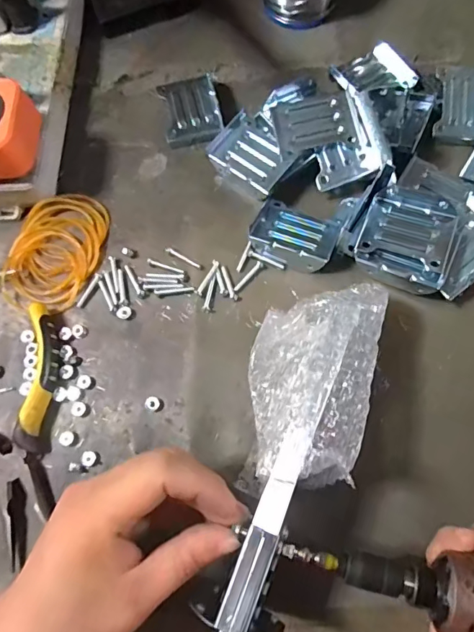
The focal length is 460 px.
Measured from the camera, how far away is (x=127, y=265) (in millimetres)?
335

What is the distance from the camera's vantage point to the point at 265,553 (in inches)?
8.55

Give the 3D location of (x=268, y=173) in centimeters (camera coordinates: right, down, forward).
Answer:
(2.3, -10.4, 33.1)

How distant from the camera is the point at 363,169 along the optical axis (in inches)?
12.71

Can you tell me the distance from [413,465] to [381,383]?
52mm

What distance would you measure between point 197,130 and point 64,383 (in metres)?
0.21

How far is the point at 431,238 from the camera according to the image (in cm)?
28.9

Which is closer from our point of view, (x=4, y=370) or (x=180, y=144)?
(x=4, y=370)

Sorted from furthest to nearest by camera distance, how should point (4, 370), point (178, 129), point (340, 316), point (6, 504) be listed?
point (178, 129), point (4, 370), point (6, 504), point (340, 316)

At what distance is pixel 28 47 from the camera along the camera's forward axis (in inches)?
14.75

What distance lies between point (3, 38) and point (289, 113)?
0.790ft

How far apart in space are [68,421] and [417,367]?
228 mm

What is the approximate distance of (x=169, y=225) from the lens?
1.123 feet

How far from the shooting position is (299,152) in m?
0.33

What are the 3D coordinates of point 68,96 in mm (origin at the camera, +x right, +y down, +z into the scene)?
(-135, -177, 376)

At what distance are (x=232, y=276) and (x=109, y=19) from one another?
260 mm

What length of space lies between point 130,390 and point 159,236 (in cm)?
11.3

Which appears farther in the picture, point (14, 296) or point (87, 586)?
point (14, 296)

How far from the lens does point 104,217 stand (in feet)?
1.14

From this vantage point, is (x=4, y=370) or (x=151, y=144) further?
(x=151, y=144)

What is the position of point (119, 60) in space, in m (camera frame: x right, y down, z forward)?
(-0.101, -0.221, 0.399)

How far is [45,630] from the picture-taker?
0.20m

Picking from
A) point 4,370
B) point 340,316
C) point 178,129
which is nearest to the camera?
point 340,316
